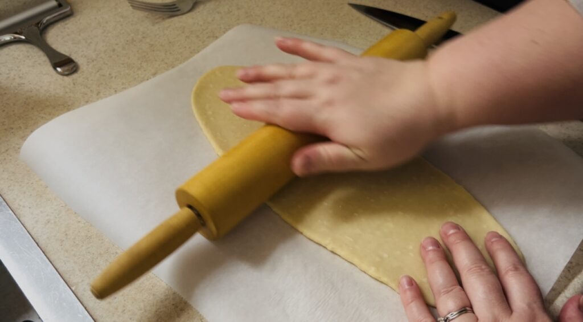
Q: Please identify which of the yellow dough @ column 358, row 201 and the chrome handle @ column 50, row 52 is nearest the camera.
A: Going with the yellow dough.
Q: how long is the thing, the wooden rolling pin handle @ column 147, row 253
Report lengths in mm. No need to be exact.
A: It's about 87 mm long.
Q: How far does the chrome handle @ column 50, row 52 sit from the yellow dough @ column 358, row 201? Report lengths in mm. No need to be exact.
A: Estimated: 364 mm.
